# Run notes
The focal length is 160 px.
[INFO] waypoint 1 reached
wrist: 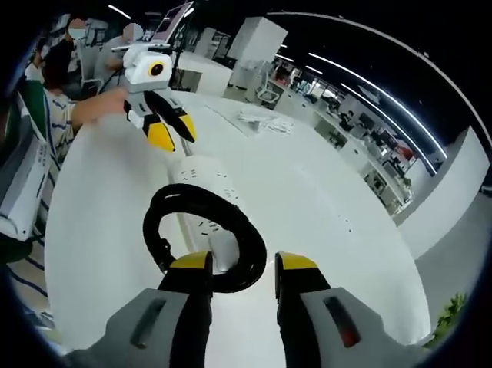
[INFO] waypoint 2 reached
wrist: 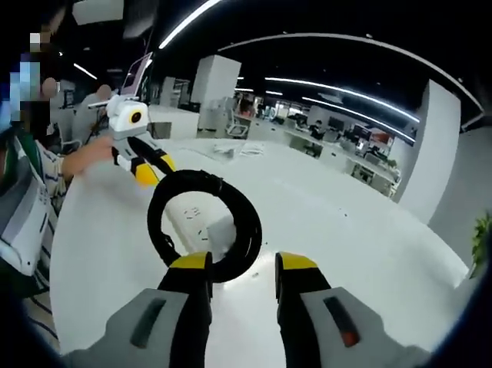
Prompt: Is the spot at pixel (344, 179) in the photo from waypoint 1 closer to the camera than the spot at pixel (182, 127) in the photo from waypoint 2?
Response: Yes.

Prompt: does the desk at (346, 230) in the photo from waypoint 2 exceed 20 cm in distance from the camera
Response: Yes.

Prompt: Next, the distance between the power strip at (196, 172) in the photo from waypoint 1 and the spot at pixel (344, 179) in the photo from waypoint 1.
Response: 65.1 cm.

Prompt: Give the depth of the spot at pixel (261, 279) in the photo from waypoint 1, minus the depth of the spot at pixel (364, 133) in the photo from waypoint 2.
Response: -356.3 cm.

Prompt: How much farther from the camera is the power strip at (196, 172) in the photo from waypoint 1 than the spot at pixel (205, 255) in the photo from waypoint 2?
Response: 14.6 cm.

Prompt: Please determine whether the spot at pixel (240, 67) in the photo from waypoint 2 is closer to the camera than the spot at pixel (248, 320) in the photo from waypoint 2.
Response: No.

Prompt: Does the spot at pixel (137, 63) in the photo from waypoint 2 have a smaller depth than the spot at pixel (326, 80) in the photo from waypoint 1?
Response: Yes.

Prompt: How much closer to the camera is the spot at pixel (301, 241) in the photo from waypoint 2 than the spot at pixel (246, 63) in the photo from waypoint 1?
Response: 325.9 cm.

